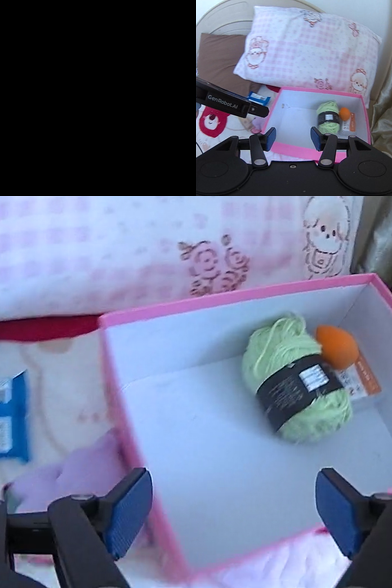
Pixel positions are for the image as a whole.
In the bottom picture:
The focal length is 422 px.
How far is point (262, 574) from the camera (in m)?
0.338
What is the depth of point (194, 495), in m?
0.365
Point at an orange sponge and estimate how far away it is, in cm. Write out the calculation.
Location: (336, 344)
Endpoints: (330, 325), (347, 367)
Apparent span = sqrt((347 - 330)^2 + (367 - 325)^2) = 45 px
True span ≈ 4.6 cm
Distance from the camera = focal length * true span / apparent span = 422 * 4.6 / 45 = 43.1 cm
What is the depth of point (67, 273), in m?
0.362
